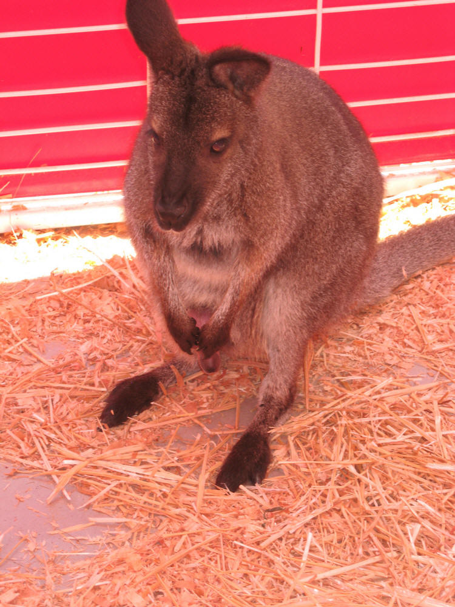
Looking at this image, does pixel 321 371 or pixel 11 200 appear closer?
pixel 321 371

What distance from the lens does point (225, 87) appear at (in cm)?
242

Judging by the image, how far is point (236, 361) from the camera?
3453 mm

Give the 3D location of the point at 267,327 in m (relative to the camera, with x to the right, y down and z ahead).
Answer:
(0.17, 0.10, 3.00)

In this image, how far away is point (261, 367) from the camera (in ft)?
11.1

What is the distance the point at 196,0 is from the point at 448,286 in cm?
219

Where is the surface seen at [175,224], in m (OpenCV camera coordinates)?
(-0.18, -0.27, 2.43)

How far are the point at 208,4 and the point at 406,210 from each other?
1.82 metres

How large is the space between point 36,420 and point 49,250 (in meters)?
1.61

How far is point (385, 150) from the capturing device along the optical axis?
16.0 ft

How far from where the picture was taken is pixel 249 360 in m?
3.46

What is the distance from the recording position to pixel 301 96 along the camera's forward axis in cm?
300

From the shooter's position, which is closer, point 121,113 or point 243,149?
point 243,149

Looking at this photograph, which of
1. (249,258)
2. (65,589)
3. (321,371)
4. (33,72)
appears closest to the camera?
(65,589)

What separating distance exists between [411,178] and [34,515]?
3.36 metres

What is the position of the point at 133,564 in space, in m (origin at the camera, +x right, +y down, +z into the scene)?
(-0.32, 0.89, 2.37)

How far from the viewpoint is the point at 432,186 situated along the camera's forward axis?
4.76 metres

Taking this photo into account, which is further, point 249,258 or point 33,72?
point 33,72

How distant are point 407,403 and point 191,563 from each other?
1.23 meters

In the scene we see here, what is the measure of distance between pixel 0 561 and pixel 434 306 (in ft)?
8.06

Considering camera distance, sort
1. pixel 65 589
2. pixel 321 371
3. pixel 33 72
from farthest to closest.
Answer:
pixel 33 72
pixel 321 371
pixel 65 589

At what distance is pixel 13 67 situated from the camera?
409cm

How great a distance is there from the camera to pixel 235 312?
2.92m
